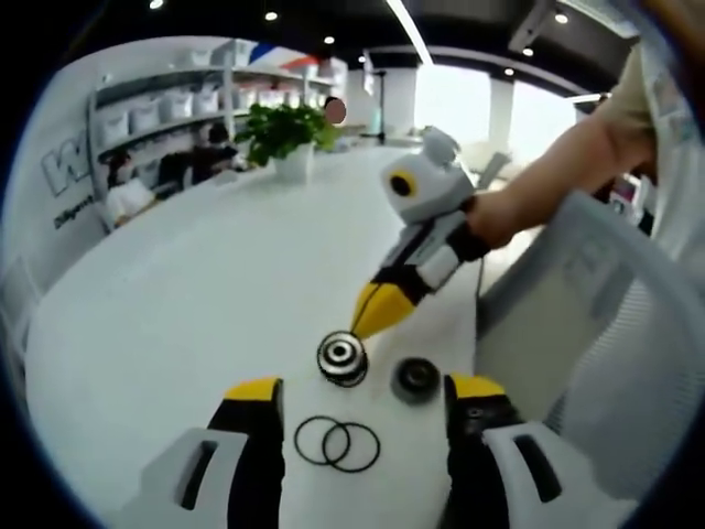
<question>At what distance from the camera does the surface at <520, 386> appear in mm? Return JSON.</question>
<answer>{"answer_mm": 192}</answer>
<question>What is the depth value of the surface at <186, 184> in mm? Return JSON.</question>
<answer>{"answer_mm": 1510}</answer>
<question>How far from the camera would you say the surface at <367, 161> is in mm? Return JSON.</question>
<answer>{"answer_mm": 1058}</answer>
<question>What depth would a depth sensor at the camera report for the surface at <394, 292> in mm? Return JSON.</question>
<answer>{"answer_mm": 165}</answer>
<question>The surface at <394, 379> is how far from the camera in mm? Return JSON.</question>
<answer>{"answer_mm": 176}</answer>
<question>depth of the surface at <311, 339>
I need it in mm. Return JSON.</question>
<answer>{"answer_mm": 230}</answer>
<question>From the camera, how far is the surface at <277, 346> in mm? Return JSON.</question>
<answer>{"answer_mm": 221}</answer>
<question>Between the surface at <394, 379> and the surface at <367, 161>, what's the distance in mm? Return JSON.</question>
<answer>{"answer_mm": 1081}</answer>
